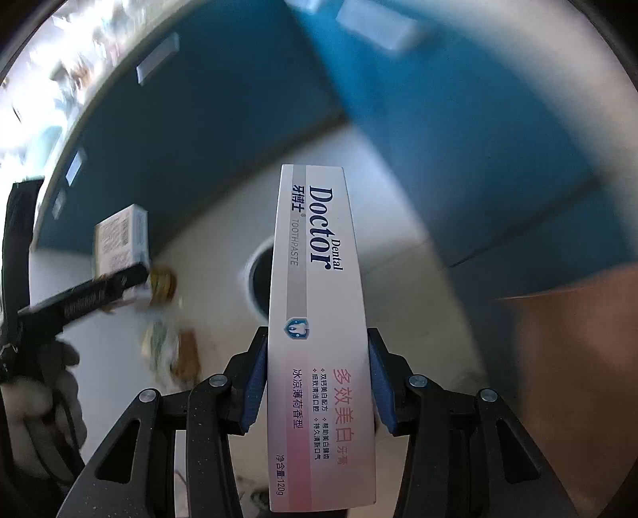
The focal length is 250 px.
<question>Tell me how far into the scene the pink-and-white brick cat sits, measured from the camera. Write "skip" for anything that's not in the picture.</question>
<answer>skip</answer>
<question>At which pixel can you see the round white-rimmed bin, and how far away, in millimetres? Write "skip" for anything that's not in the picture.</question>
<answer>(259, 279), 637 mm</answer>
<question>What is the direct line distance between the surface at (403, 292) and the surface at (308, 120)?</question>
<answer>About 674 mm</answer>
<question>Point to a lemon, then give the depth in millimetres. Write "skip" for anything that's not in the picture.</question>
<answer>skip</answer>
